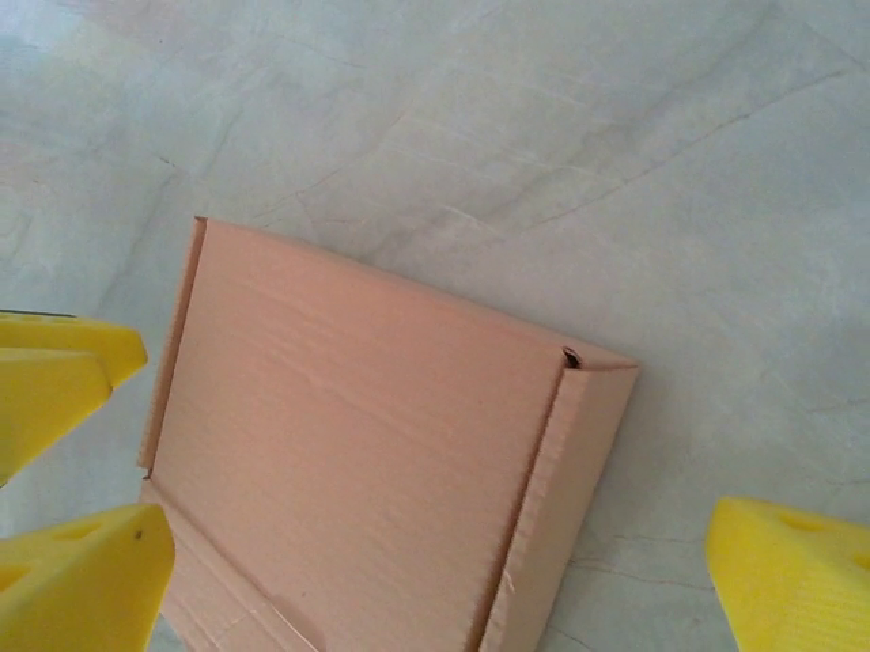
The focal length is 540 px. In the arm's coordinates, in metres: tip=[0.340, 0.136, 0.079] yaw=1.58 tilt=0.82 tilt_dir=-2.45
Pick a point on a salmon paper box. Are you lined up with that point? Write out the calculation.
Salmon paper box: at (373, 455)
Where the gripper would land, going straight down: (514, 501)
Gap right in the picture ≈ -0.040 m
Gap up in the picture ≈ 0.008 m
Picture right, in the arm's axes = (cos(yaw), sin(yaw)) = (cos(1.58), sin(1.58)) = (-0.009, 1.000)
Picture up, in the arm's axes = (-sin(yaw), cos(yaw)) = (-1.000, -0.009)
Move = gap right × picture right + gap up × picture up = -0.040 × (-0.009, 1.000) + 0.008 × (-1.000, -0.009) = (-0.008, -0.040) m
New position = tip + move = (0.340, 0.136) + (-0.008, -0.040) = (0.332, 0.096) m
Distance to move = √((-0.008)² + (-0.040)²) = 0.041 m
Lined up (within 0.02 m)? 0.041 ≥ 0.02, so no
